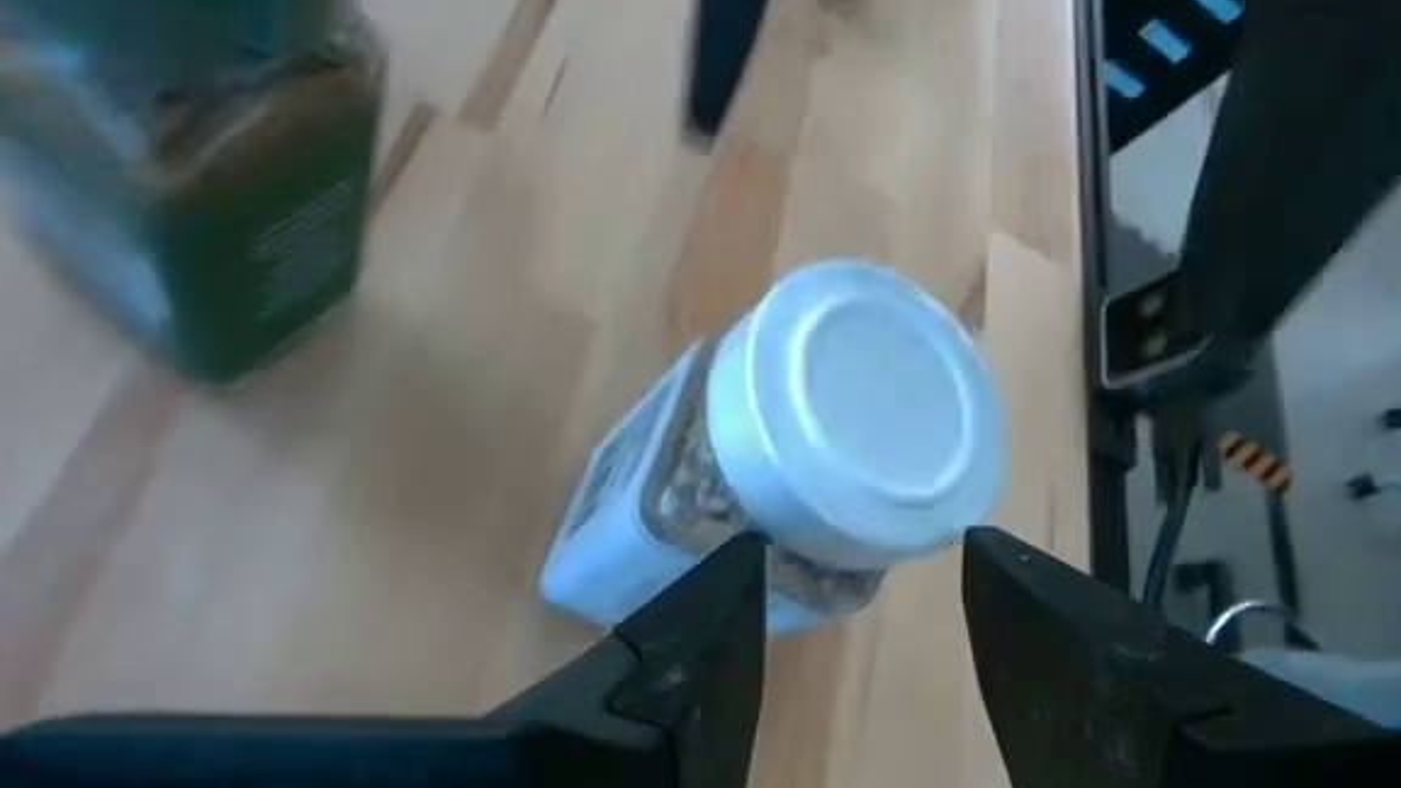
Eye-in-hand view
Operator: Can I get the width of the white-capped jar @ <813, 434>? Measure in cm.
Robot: I'd say 5 centimeters.
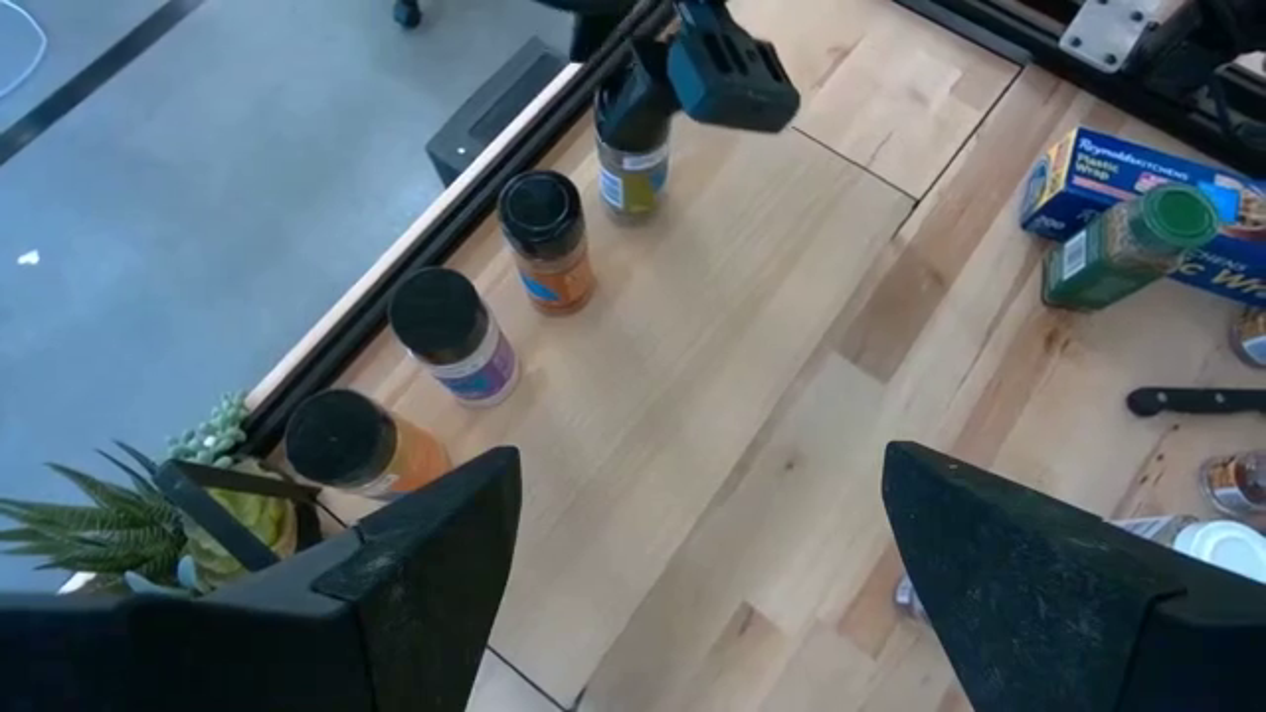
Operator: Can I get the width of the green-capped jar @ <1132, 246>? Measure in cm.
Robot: I'd say 5 centimeters.
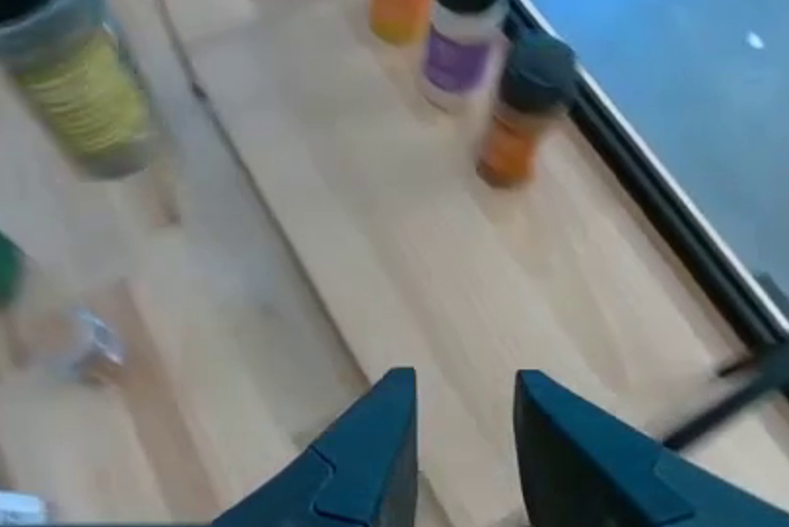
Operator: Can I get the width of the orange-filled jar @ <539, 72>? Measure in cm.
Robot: I'd say 4 centimeters.
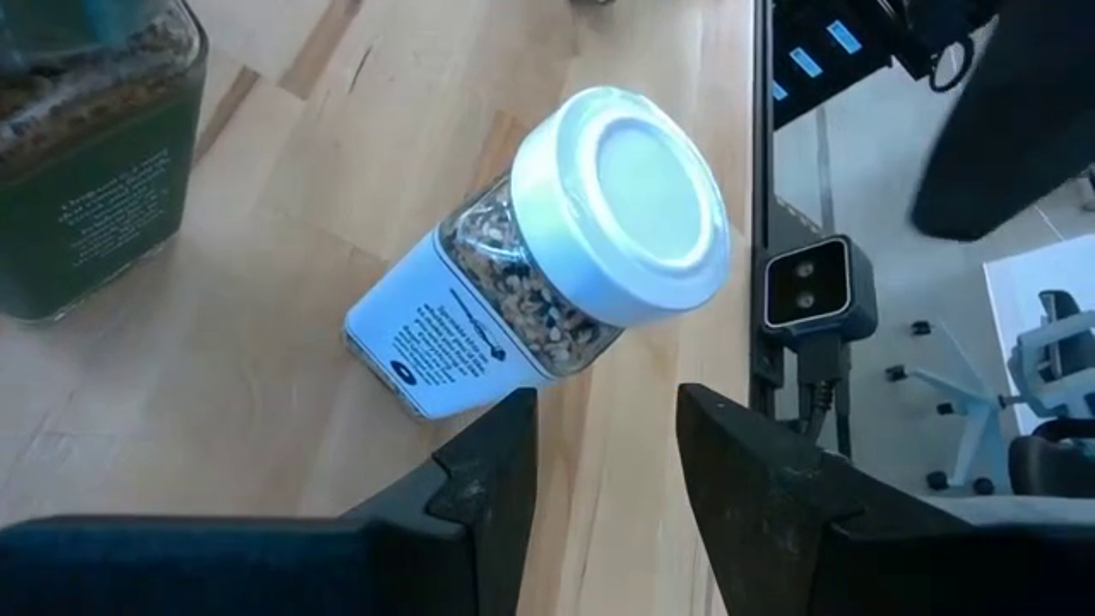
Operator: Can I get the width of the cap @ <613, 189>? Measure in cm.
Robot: I'd say 4 centimeters.
